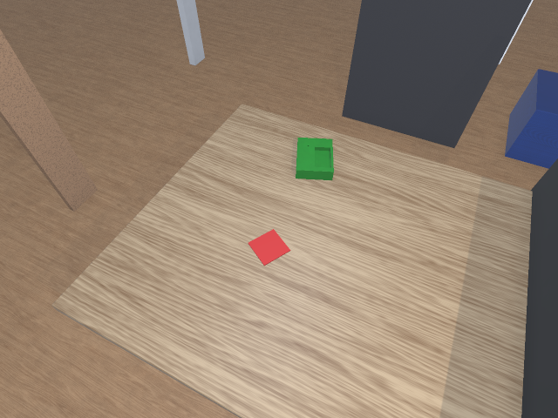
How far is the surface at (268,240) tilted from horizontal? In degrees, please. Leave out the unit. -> 0
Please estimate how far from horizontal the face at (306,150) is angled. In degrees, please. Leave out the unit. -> 0
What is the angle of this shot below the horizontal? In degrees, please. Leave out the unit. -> 51
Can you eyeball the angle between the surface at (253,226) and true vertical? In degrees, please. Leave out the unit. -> 90
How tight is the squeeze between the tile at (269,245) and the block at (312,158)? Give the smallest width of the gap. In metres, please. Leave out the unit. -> 0.19
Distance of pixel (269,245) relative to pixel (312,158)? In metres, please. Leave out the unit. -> 0.30
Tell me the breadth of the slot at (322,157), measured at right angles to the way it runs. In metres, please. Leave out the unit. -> 0.05
